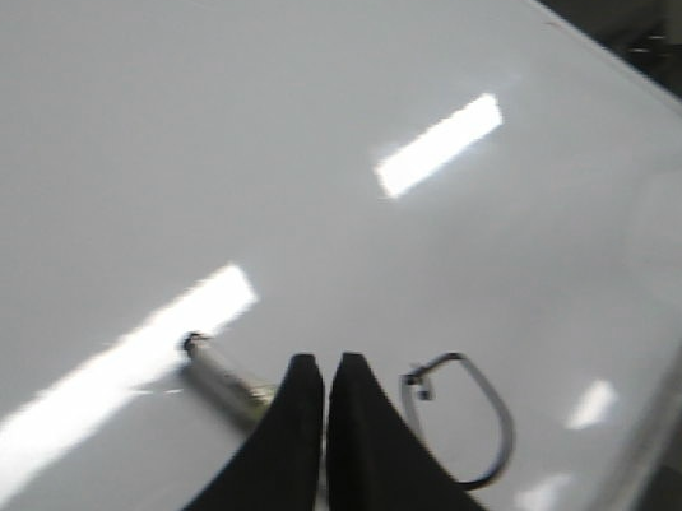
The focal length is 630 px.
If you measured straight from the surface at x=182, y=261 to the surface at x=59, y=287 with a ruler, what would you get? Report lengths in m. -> Around 0.068 m.
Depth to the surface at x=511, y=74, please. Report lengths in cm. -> About 65.9 cm from the camera.
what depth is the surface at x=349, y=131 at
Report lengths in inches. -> 19.8 in, roughly.
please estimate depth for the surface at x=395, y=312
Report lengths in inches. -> Close to 15.9 in.
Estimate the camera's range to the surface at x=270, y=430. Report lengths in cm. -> I'd say 8.6 cm.
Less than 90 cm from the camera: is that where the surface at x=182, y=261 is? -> yes
